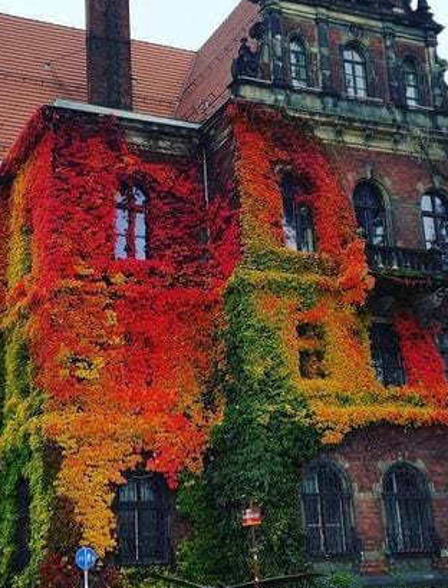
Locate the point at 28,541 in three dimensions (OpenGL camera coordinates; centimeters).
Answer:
(-477, -602, -2657)

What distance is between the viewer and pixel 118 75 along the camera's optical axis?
31.8 m

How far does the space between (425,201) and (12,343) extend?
40.2ft

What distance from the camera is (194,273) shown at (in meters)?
29.0

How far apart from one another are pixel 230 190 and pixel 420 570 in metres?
10.6

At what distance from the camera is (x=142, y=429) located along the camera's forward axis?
86.9ft

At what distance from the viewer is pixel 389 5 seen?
105 feet

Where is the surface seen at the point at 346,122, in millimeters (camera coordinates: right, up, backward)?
(3380, 4724, -29939)

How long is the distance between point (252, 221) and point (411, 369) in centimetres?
572

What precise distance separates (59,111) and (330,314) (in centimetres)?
888

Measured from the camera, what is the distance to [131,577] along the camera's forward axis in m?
25.5

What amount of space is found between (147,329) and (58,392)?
2983 millimetres

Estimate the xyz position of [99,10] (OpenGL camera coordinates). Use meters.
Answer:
(-3.71, 8.47, -32.22)

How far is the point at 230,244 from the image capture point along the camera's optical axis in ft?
92.2

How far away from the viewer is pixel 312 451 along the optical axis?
26.0 m

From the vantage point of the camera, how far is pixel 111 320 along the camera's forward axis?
27.2 metres

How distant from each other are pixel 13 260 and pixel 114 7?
8450 mm

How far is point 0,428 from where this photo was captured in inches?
1154
